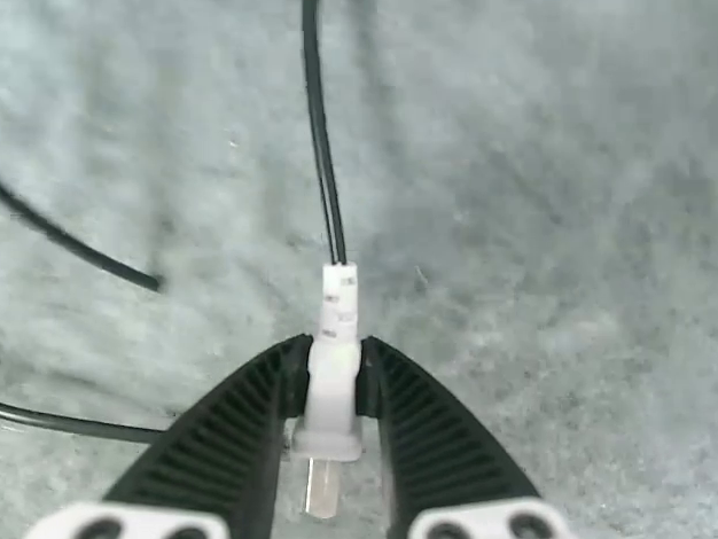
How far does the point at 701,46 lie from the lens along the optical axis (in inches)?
4.19

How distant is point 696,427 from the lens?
0.491 ft

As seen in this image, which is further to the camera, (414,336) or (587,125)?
(414,336)

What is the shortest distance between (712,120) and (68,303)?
0.547 ft

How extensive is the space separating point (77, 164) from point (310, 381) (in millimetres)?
78

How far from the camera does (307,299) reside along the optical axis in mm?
140

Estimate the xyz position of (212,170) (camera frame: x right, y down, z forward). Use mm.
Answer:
(-35, -24, 125)

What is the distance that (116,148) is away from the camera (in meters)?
0.124

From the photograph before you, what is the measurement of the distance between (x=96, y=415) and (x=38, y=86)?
10.0 centimetres

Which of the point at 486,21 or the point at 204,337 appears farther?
the point at 204,337

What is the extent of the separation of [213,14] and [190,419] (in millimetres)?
83

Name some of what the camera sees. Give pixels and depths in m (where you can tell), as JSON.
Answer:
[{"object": "pale metal prong", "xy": [321, 491]}, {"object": "two-prong plug", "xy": [334, 321]}, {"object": "bench", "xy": [566, 224], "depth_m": 0.125}]

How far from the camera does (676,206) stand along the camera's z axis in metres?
0.122

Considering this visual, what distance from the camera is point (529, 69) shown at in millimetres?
111

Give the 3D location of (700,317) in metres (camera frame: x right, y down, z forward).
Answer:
(0.087, 0.012, 0.134)

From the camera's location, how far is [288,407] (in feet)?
0.354

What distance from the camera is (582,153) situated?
0.386ft

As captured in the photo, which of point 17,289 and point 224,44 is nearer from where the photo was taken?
point 224,44
